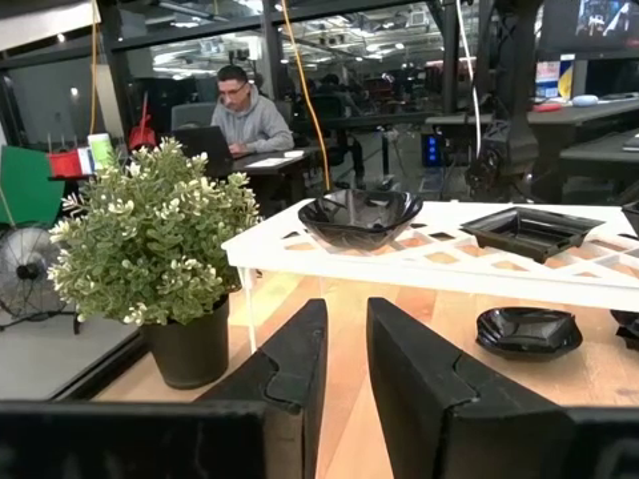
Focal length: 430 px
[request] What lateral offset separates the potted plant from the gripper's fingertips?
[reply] 5.2 inches left
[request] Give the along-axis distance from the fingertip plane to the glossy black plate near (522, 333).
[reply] 9.6 inches
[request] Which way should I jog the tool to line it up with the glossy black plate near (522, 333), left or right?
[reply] right
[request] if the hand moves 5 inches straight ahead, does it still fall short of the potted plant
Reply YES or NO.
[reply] YES
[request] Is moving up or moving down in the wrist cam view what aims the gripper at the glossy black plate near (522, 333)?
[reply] down
